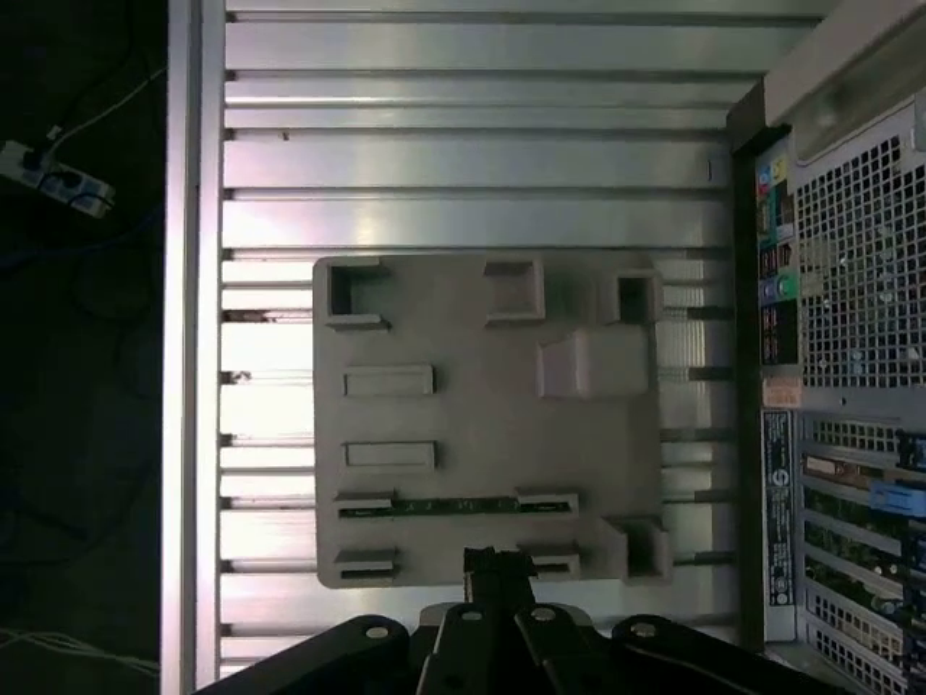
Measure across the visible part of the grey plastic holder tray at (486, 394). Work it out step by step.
Physical size ≈ 21.5 cm
Edge pixels: (316, 421), (658, 415)
Apparent size = √((658 - 316)² + (421 - 415)²) = 342 px
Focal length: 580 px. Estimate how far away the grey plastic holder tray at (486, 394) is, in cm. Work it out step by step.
Distance from the camera = focal length · physical size / apparent size = 580 · 21.5 / 342 = 36.5 cm
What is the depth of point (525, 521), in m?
0.356
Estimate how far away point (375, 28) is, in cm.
37.6
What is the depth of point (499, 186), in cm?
37.3
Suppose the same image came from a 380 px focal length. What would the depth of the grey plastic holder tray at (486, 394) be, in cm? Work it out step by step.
Distance from the camera = focal length · physical size / apparent size = 380 · 21.5 / 342 = 23.9 cm
